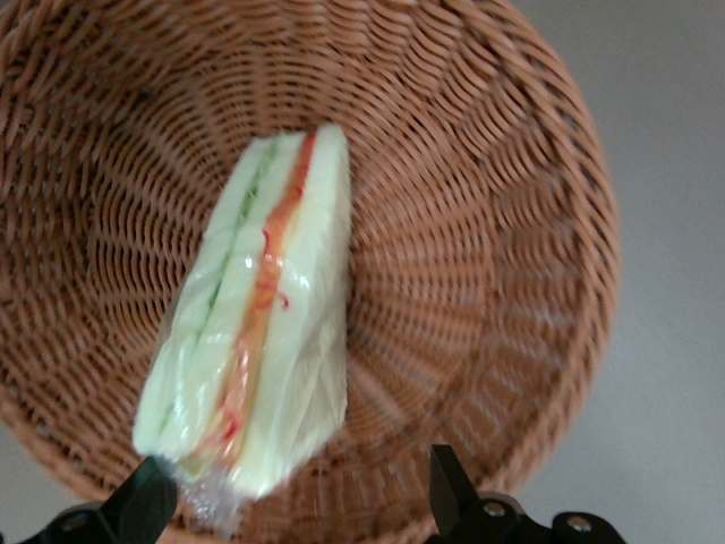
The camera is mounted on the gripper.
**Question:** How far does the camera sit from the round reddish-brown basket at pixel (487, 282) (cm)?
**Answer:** About 22.5 centimetres

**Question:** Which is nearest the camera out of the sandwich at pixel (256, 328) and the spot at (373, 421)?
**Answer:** The sandwich at pixel (256, 328)

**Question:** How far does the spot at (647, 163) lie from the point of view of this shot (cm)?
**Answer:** About 23.1 centimetres

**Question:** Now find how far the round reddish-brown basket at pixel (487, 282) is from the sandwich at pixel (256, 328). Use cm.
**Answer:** About 12.5 centimetres

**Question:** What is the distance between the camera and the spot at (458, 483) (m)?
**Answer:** About 0.119 metres

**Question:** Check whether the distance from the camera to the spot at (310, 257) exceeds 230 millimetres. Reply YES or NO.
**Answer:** NO

